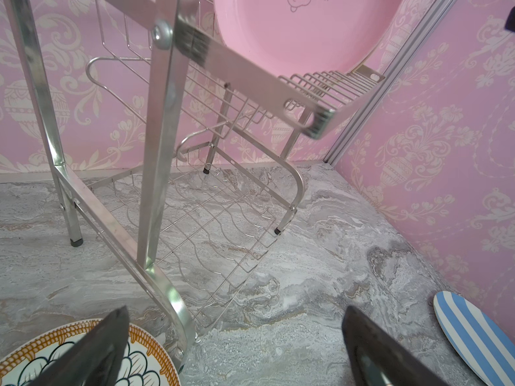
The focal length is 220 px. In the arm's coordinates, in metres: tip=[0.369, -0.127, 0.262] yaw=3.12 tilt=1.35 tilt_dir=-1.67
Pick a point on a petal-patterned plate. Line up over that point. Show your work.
Petal-patterned plate: pixel (141, 367)
Spot straight below the gripper: below the picture
Error right in the picture ~ -0.032 m
Error up in the picture ~ 0.036 m
Picture right, in the arm's axes = (cos(yaw), sin(yaw)) = (cos(3.12), sin(3.12)) = (-1.000, 0.022)
Picture up, in the arm's axes = (-sin(yaw), cos(yaw)) = (-0.022, -1.000)
Move = error right * picture right + error up * picture up = -0.032 * (-1.000, 0.022) + 0.036 * (-0.022, -1.000) = (0.031, -0.037) m
New position = tip + move = (0.369, -0.127) + (0.031, -0.037) = (0.400, -0.164) m
Distance to move = sqrt(0.031**2 + (-0.037)**2) = 0.048 m
Lined up to begin with (within 0.02 m)? 0.048 >= 0.02, so no
